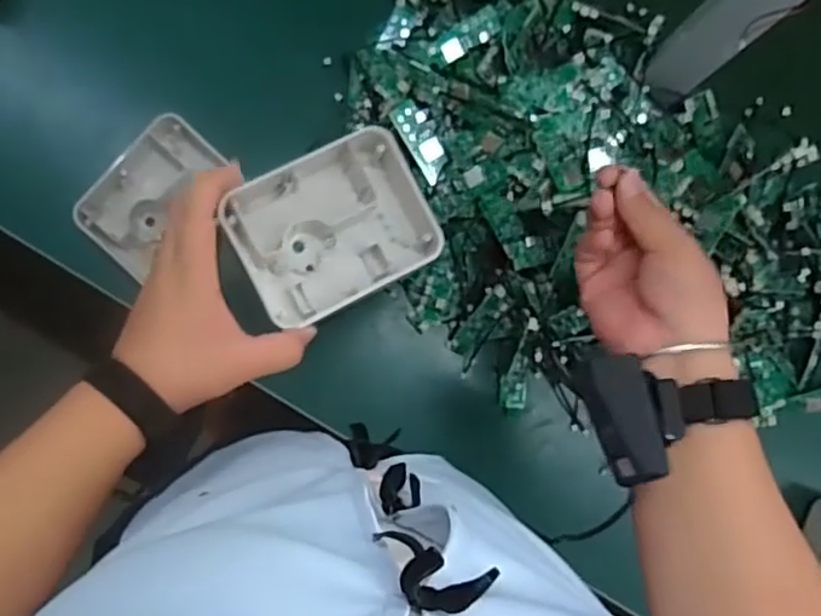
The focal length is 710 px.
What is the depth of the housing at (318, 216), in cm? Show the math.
Endpoints: (243, 269), (417, 182)
Real span: about 13.0 cm
Apparent span = sqrt((417 - 243)^2 + (269 - 182)^2) = 195 px
Depth = focal length * real span / apparent span = 710 * 13.0 / 195 = 47.3 cm
